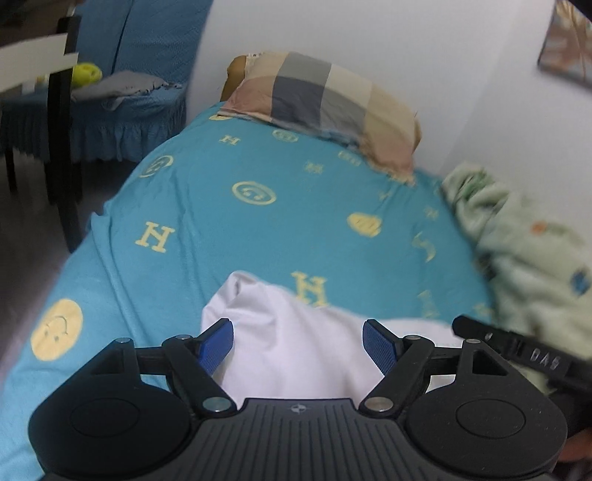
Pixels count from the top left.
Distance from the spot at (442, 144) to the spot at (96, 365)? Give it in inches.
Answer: 57.1 in
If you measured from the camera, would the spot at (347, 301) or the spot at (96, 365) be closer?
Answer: the spot at (96, 365)
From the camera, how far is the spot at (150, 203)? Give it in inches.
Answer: 12.7 in
